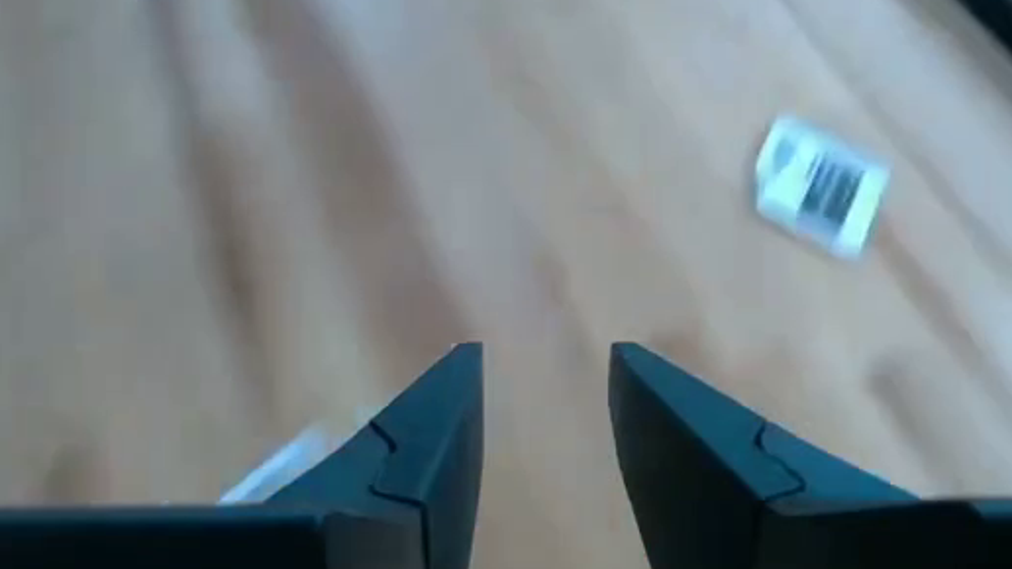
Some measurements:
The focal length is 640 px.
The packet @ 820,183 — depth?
28.4 centimetres
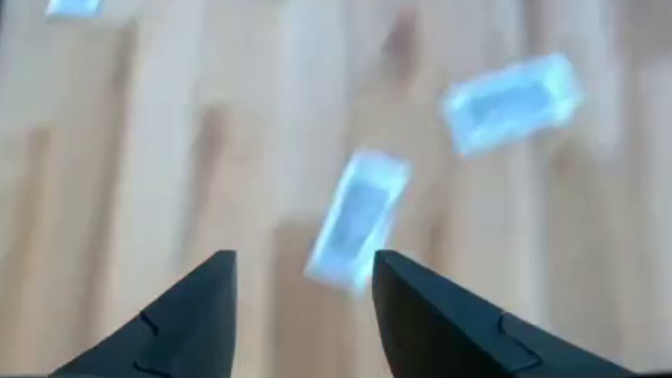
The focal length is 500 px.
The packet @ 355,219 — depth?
25.2 centimetres
